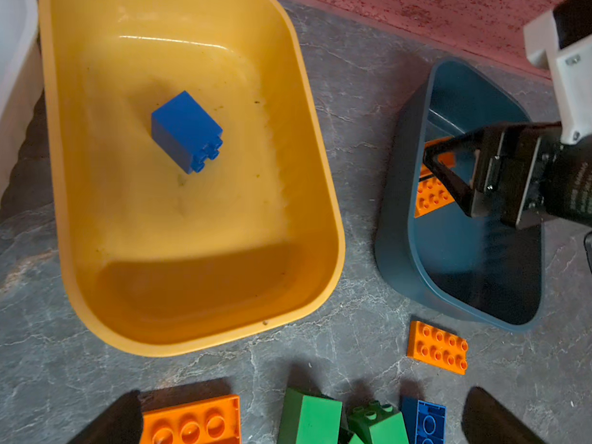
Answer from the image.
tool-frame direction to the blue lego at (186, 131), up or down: up
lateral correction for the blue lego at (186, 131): left by 8.0 centimeters
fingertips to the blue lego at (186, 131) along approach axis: 17.3 centimeters
